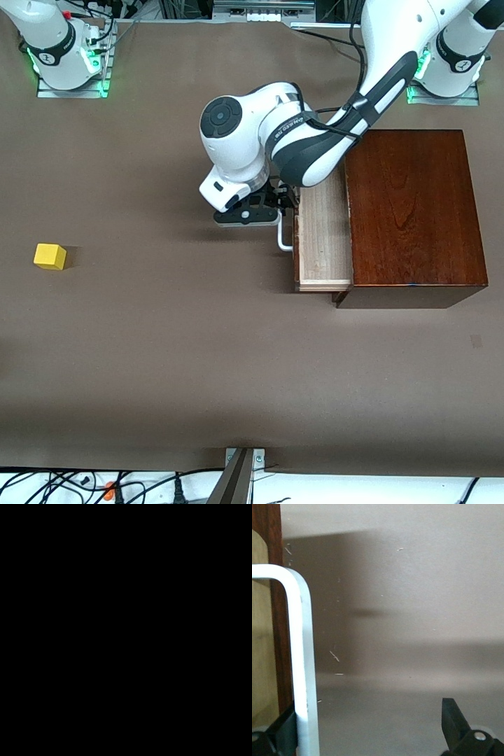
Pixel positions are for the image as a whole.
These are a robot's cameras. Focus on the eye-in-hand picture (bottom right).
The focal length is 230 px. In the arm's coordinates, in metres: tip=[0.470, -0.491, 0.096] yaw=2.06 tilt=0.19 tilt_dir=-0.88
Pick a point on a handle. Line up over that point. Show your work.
Handle: pixel (302, 650)
Going straight down, the gripper lands at: (398, 659)
Offset right in the image ≈ -0.027 m
Offset up in the image ≈ 0.052 m
Image right, in the arm's axes = (cos(yaw), sin(yaw)) = (cos(2.06), sin(2.06)) = (-0.470, 0.883)
Image up, in the arm's axes = (-sin(yaw), cos(yaw)) = (-0.883, -0.470)
Move = offset right · image right + offset up · image up = -0.027 · (-0.470, 0.883) + 0.052 · (-0.883, -0.470) = (-0.033, -0.048) m
New position = tip + move = (0.470, -0.491) + (-0.033, -0.048) = (0.437, -0.539) m
Distance to move = √((-0.033)² + (-0.048)²) = 0.058 m
Lined up already (within 0.02 m)? 0.058 ≥ 0.02, so no
